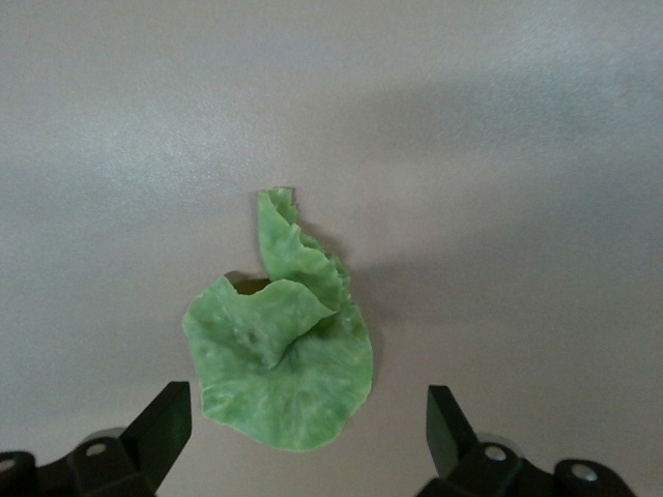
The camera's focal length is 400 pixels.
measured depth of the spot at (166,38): 18.5 centimeters
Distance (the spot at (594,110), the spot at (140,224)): 23.4 centimeters
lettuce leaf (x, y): (281,350)
